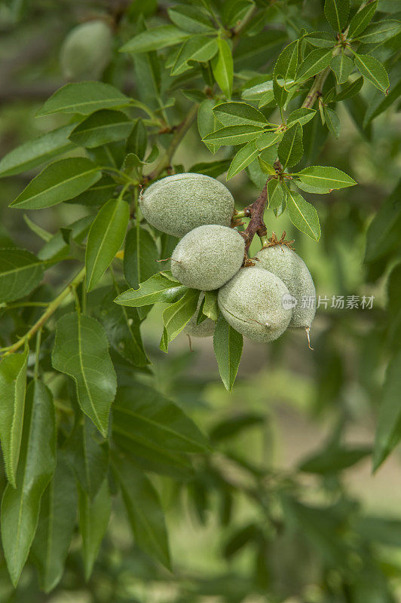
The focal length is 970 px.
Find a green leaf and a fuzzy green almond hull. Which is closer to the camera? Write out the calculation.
Green leaf: at (55, 527), depth ≈ 44.8 cm
Fuzzy green almond hull: at (186, 203), depth ≈ 37.0 cm
Comparison: 37.0 < 44.8
Closer: fuzzy green almond hull
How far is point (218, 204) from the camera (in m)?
0.371
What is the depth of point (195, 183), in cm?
37.2
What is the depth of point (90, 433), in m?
0.429
